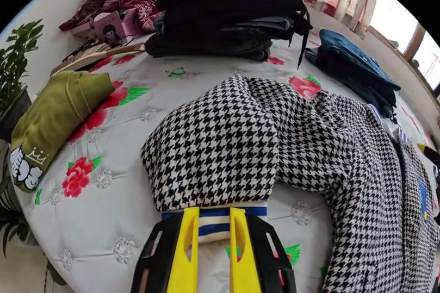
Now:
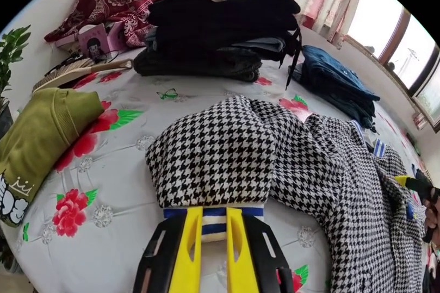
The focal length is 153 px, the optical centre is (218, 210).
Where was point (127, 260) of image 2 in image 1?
[119, 218]
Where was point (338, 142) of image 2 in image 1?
[348, 121]
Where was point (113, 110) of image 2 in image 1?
[123, 88]
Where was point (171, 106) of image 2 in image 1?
[177, 82]
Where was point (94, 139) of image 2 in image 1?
[104, 114]
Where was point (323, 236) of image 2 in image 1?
[328, 216]
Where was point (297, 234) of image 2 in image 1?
[295, 209]
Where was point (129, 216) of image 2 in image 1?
[126, 178]
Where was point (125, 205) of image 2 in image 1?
[124, 169]
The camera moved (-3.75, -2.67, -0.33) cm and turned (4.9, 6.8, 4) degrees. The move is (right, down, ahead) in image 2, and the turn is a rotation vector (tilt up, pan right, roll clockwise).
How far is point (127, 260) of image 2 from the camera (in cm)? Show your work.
In image 1: (119, 218)
Lens distortion: too large to triangulate
Depth ≈ 16.1 cm
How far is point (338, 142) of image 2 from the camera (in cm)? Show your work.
In image 1: (348, 121)
Lens distortion: too large to triangulate
Depth ≈ 25.0 cm
